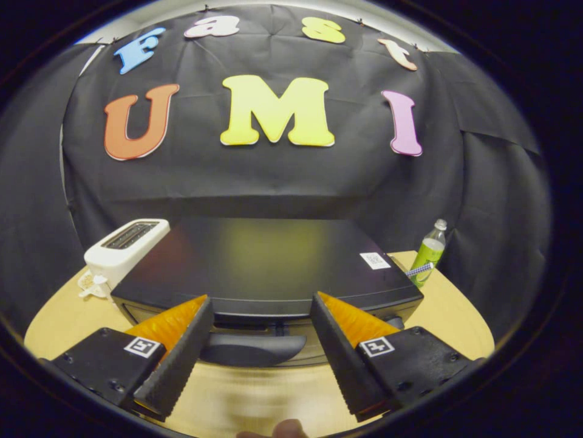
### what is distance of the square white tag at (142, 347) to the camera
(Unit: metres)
~0.046 m

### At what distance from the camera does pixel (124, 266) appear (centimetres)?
~21.1 cm

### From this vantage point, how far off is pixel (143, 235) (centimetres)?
~29.5 cm

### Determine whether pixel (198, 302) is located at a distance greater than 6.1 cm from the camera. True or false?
True

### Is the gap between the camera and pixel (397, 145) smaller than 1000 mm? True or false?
True

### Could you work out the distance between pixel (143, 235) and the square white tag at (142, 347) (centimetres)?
~33.3 cm

